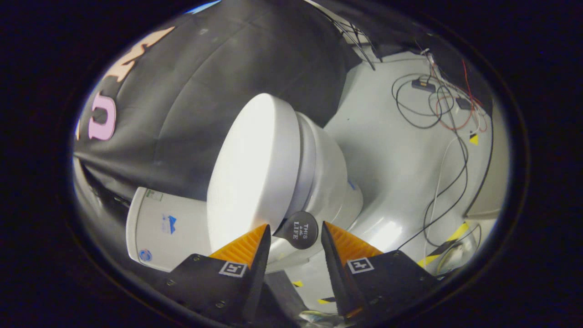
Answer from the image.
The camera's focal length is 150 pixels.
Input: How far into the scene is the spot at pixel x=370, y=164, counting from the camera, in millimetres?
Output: 537 millimetres
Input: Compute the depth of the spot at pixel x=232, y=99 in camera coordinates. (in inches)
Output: 19.6 inches
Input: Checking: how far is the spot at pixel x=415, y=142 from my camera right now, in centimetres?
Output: 41.2 centimetres
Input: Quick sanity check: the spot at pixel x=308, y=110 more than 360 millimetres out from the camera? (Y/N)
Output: Y
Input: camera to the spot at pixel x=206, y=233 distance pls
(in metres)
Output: 0.370 metres
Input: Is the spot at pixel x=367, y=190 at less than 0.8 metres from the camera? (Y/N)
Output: Y
